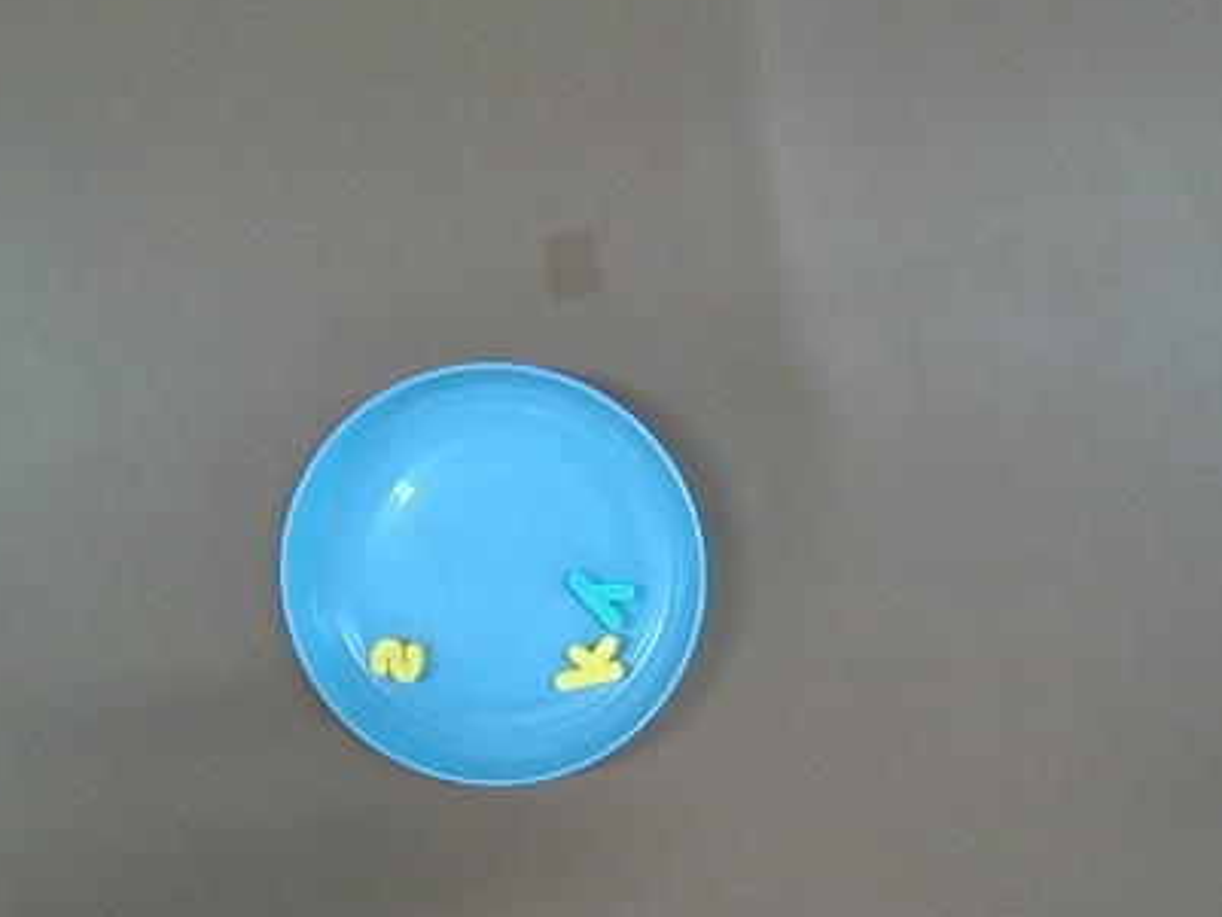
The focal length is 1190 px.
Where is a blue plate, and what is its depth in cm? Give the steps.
Position in the image: (489, 522)
Endpoints: (281, 574), (705, 574)
Size in the image = 705 - 281 = 424 px
Real size: about 19.8 cm
Depth = focal length * real size / size in the image = 1190 * 19.8 / 424 = 55.6 cm
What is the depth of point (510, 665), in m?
0.574
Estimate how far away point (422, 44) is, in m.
0.551
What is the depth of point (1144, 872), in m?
0.589
